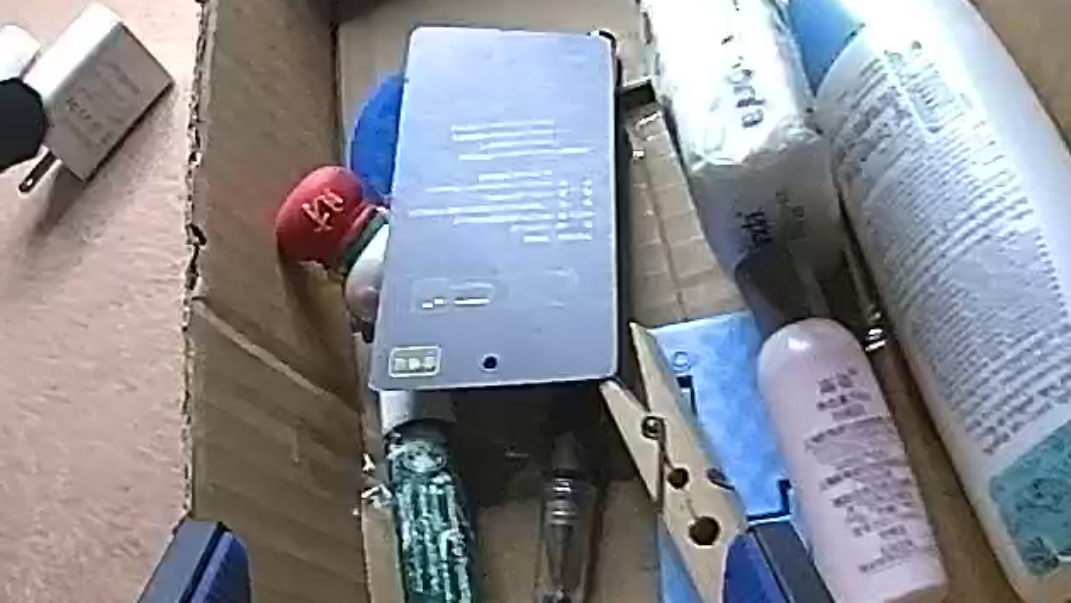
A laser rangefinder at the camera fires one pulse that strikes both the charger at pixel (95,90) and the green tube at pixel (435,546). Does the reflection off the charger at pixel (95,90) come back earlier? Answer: No.
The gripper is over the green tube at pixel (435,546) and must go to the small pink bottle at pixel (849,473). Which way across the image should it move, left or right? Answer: Right.
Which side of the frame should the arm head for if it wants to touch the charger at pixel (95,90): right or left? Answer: Left.
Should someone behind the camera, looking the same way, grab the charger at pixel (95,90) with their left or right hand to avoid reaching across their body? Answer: Left.
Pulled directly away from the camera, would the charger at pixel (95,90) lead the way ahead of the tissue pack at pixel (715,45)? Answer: Yes.
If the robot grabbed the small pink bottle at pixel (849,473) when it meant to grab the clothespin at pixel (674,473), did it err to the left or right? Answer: Right.
